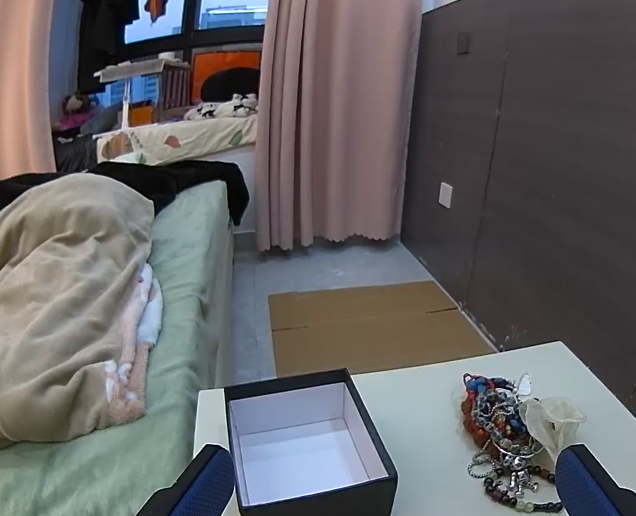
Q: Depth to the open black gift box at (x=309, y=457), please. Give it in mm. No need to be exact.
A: 287 millimeters
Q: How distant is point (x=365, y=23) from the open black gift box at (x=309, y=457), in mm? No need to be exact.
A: 1658 millimeters
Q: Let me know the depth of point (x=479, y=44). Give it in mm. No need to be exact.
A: 1114 millimeters
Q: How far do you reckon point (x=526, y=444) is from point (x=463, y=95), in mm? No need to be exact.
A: 1291 millimeters
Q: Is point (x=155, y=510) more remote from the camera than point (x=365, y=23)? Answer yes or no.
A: no
